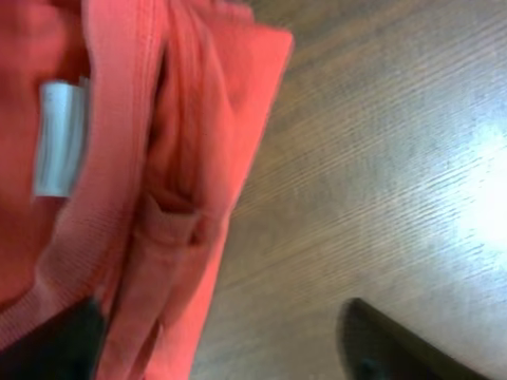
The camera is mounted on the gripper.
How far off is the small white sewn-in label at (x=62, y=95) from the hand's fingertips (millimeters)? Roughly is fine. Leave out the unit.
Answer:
78
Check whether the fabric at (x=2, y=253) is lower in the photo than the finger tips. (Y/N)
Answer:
N.
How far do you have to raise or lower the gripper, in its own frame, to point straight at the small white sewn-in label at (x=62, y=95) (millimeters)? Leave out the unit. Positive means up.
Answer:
54
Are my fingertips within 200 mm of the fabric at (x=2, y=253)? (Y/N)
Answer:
Y.
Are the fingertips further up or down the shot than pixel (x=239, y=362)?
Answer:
Up.
